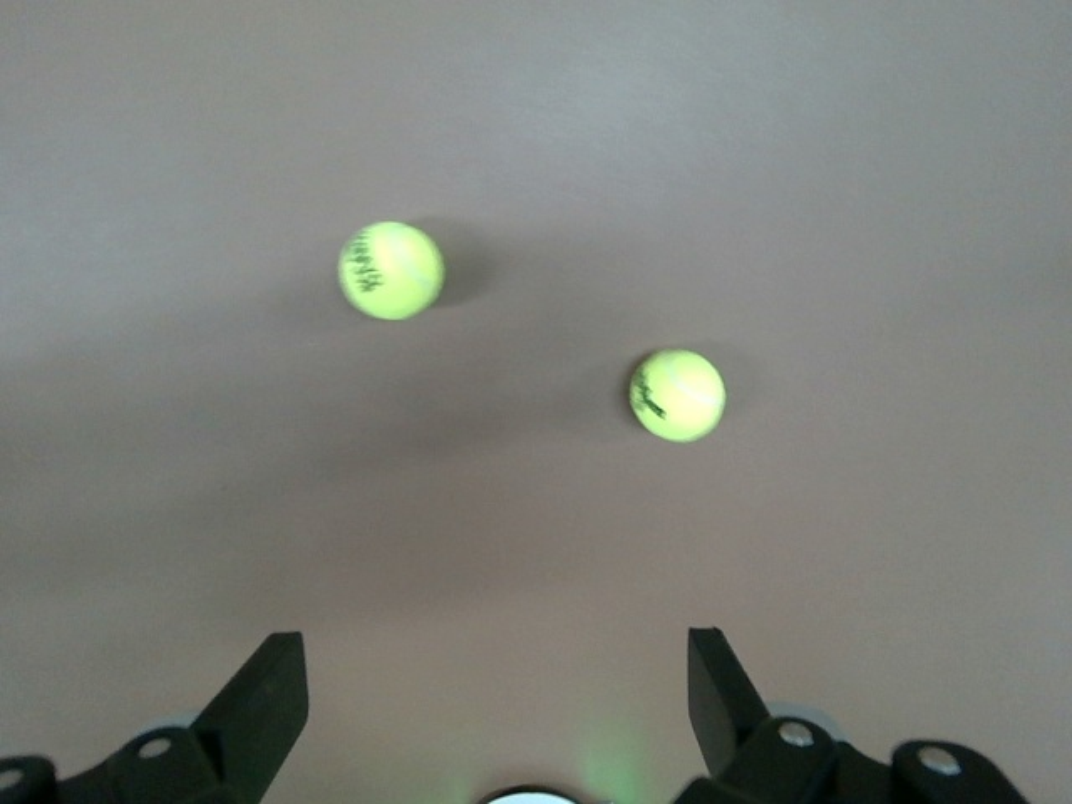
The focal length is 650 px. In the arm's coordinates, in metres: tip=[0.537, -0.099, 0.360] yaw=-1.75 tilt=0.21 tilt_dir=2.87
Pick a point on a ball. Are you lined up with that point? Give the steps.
Ball: at (392, 272)
Where the gripper would land: (529, 333)
Error right in the image: about -0.090 m
Error up in the image: about 0.057 m
Image right, in the arm's axes = (cos(yaw), sin(yaw)) = (cos(-1.75), sin(-1.75)) = (-0.178, -0.984)
Image up, in the arm's axes = (-sin(yaw), cos(yaw)) = (0.984, -0.178)
Move = error right * image right + error up * image up = -0.090 * (-0.178, -0.984) + 0.057 * (0.984, -0.178) = (0.072, 0.078) m
Target = tip + move = (0.537, -0.099) + (0.072, 0.078) = (0.609, -0.021) m
Distance to move = sqrt(0.072^2 + 0.078^2) = 0.106 m
Lined up (within 0.02 m)? 0.106 >= 0.02, so no
